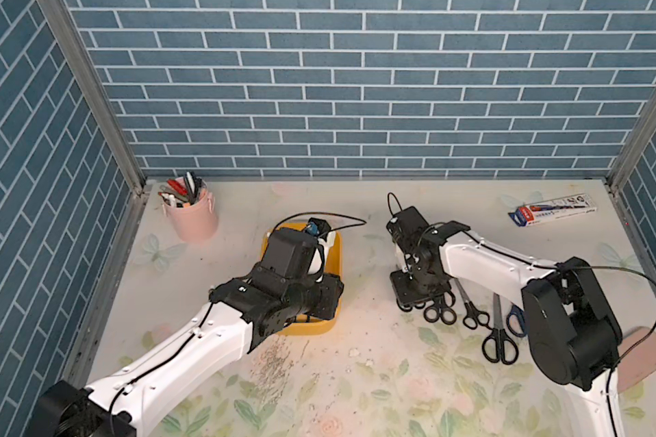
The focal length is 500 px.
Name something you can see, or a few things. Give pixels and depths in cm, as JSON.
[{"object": "blue white toothpaste box", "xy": [559, 207], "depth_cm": 116.2}, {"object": "pink metal pen holder", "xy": [197, 223], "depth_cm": 109.2}]
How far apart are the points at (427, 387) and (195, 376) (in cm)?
50.5
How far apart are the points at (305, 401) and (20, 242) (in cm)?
55.1
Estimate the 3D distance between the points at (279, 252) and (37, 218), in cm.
51.8
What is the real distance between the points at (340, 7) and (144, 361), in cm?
71.6
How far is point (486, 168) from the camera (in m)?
1.254
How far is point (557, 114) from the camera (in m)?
1.120
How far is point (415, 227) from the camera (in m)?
0.847
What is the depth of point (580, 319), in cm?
60.6
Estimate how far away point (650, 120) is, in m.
1.121
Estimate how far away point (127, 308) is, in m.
1.019
